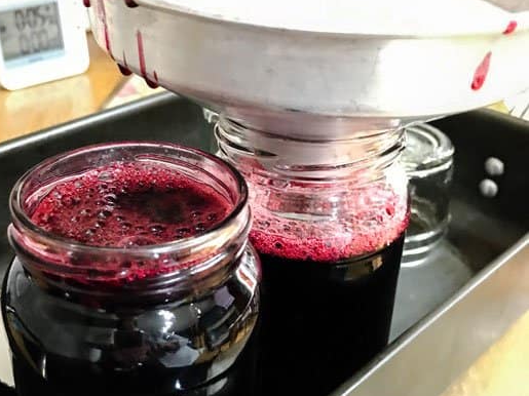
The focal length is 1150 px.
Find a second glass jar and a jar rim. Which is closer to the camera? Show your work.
Second glass jar: at (320, 254), depth ≈ 42.3 cm
Jar rim: at (133, 249), depth ≈ 34.5 cm
Comparison: 34.5 < 42.3
Closer to the camera: jar rim
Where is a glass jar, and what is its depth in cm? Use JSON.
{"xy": [131, 333], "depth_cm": 35.7}
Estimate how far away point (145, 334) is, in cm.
35.7
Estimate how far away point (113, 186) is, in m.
0.401
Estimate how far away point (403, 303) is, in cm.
51.4
